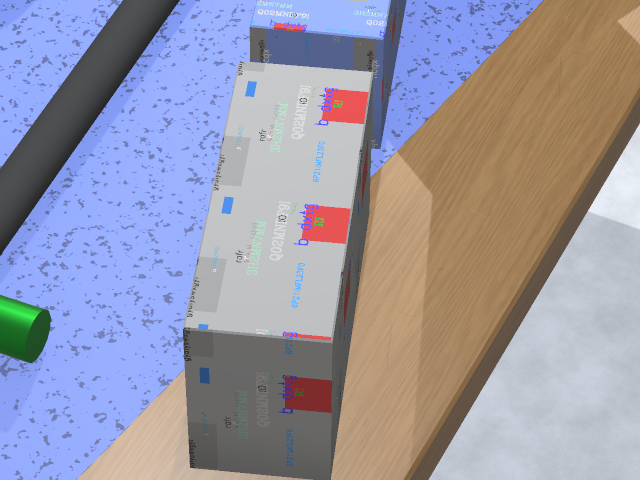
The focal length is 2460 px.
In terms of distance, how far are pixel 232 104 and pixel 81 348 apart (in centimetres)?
13.8

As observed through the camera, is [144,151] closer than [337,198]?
No

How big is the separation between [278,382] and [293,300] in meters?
0.037

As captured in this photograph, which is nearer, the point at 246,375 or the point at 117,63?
the point at 246,375

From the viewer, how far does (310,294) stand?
1.071 meters

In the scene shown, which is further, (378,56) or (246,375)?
(378,56)

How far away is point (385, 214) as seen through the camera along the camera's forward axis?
1240mm

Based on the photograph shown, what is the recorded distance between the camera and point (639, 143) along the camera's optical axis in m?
2.153

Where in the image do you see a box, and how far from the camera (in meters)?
[279,272], 1.080 meters

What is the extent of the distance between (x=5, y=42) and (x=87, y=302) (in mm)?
197

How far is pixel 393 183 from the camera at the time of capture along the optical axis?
1.256 m

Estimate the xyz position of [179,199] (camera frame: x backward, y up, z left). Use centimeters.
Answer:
(-124.7, 2.0, 7.1)

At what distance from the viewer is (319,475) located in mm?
1119

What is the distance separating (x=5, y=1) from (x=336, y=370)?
366mm

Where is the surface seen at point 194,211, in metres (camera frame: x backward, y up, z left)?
(-1.241, 0.014, 0.063)

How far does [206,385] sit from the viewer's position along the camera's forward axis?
42.62 inches

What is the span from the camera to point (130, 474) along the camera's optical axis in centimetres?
112.5

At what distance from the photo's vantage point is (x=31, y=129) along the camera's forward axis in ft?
4.095
